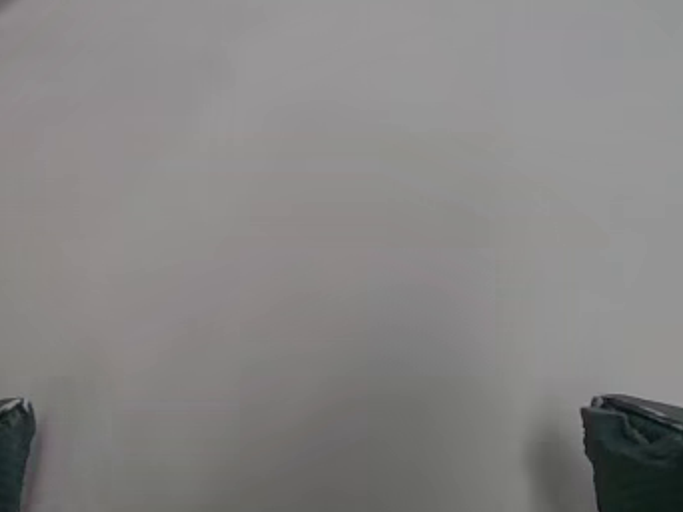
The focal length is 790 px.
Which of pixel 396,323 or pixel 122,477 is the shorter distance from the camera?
Pixel 122,477.
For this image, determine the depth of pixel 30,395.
Roughly 4.3 inches.
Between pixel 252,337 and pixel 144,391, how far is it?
Roughly 0.8 inches.
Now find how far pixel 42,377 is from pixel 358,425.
Roughly 1.9 inches.
